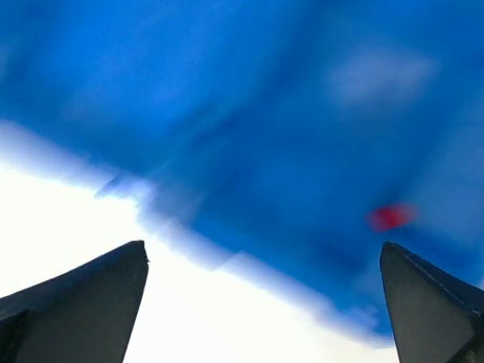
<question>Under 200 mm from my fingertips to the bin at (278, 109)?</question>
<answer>yes</answer>
